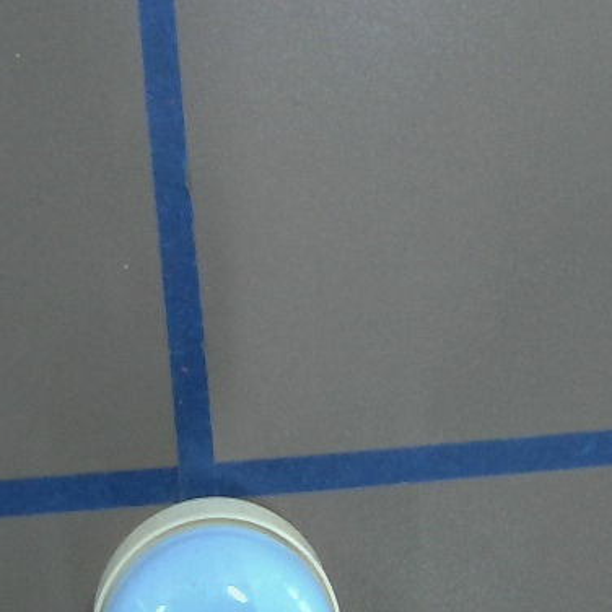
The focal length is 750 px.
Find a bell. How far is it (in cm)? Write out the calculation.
Location: (201, 580)
Edge pixels: (103, 573), (324, 573)
Size in the image = 324 - 103 = 221 px
Physical size ≈ 5.6 cm
Depth = focal length * physical size / size in the image = 750 * 5.6 / 221 = 19.0 cm
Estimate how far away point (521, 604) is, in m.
0.210
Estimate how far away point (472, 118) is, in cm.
21.4
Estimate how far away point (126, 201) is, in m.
0.209
